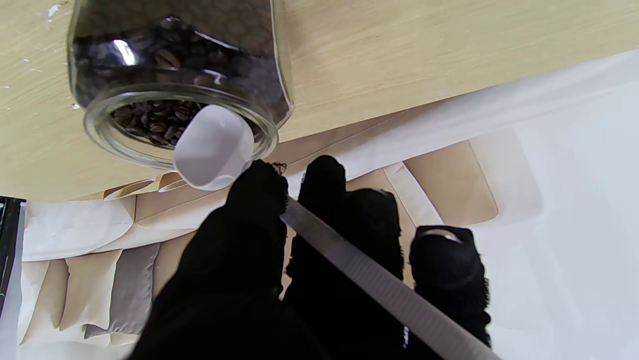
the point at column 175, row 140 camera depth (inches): 6.1
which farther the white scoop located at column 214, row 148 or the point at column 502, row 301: point at column 502, row 301
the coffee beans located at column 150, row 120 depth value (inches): 5.3
